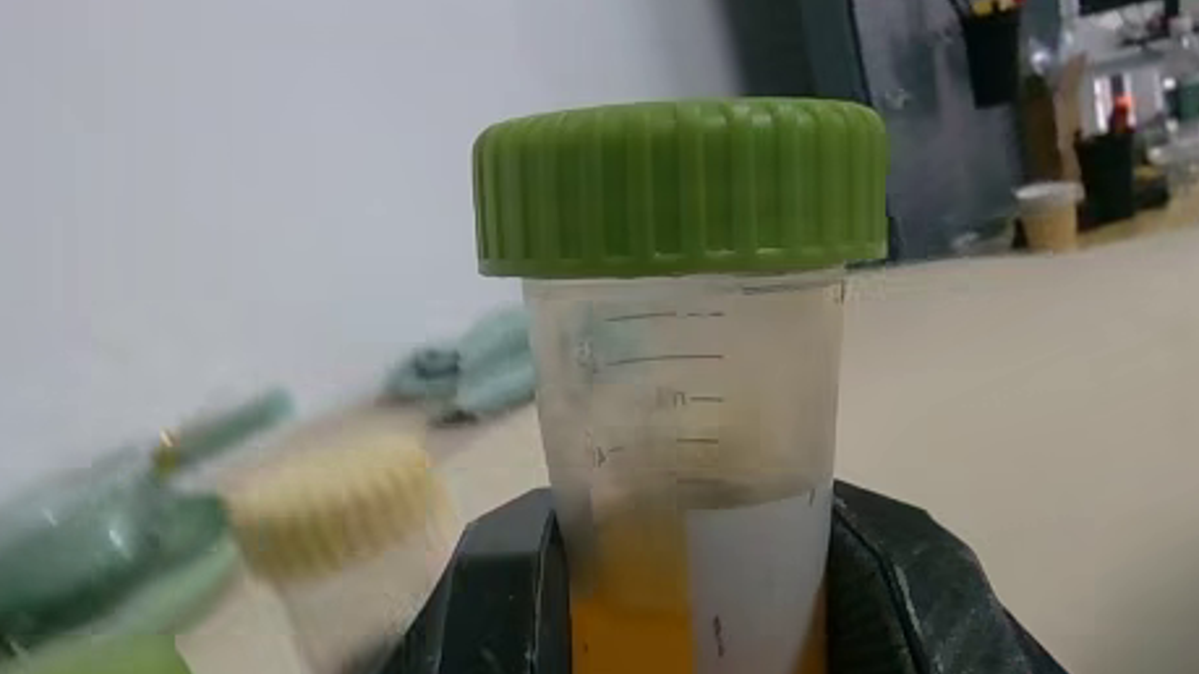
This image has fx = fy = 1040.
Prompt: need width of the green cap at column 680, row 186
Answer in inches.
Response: 0.5 in

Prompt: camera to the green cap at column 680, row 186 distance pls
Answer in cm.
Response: 6.9 cm

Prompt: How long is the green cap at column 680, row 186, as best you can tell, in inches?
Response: 1.2 in

